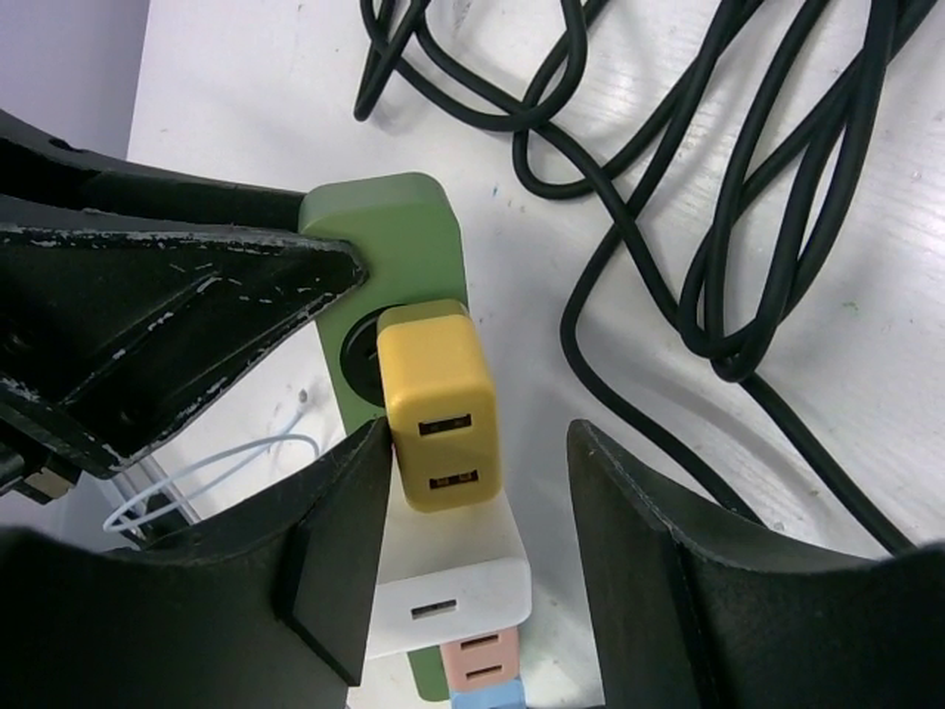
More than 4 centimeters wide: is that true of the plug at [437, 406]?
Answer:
no
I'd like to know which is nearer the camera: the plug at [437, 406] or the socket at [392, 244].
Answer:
the plug
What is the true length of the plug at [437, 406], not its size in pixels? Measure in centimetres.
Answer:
5.0 centimeters
